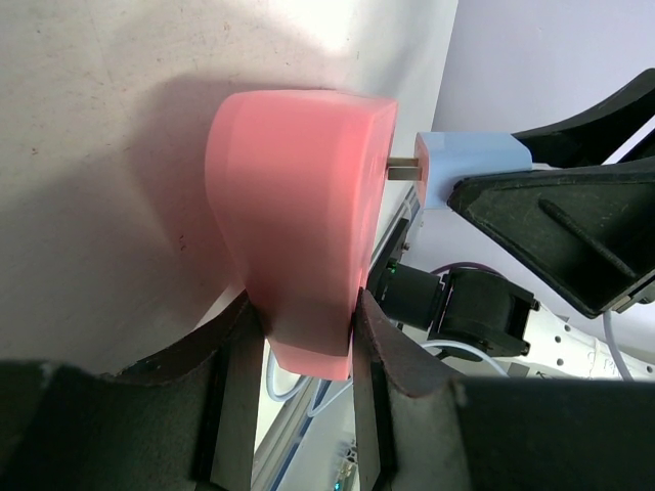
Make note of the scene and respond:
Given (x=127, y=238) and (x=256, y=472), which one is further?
(x=256, y=472)

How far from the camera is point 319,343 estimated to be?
0.448 ft

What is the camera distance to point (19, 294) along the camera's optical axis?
0.080 meters

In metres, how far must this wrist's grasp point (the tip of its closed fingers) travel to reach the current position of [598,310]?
0.122

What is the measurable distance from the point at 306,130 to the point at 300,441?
1.062ft

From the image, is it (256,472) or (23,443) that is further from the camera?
(256,472)

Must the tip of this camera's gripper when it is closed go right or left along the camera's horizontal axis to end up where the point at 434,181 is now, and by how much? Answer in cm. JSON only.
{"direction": "right", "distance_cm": 5.2}

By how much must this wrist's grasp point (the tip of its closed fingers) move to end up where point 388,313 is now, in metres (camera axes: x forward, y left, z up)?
(0.280, -0.073, -0.052)

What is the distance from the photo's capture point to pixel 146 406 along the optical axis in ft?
0.161

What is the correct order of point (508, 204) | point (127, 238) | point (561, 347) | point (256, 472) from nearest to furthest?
point (127, 238) → point (508, 204) → point (256, 472) → point (561, 347)

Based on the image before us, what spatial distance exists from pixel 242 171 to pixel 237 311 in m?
0.049

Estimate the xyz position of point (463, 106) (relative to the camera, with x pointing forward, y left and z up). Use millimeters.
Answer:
(585, -201, 208)

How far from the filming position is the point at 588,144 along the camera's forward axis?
0.201 meters

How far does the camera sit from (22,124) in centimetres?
7.1

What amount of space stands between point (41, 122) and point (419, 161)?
5.79 inches

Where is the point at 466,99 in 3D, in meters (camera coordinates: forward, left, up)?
(0.578, -0.204, 0.216)

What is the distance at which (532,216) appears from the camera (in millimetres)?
163

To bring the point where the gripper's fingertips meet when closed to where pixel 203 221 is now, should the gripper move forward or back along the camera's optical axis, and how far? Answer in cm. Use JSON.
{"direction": "back", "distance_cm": 2.0}

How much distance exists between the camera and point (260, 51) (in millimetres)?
131

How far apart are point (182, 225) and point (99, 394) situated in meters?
0.084

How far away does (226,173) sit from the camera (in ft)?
0.262

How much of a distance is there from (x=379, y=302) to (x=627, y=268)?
0.909 feet

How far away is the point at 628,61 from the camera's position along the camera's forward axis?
1.567 feet

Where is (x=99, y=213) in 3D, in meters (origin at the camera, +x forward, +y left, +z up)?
(0.092, 0.052, 0.008)

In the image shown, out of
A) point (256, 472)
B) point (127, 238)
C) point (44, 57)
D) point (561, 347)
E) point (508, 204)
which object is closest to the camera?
point (44, 57)

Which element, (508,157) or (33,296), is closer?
(33,296)

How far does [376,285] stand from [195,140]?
32.4 centimetres
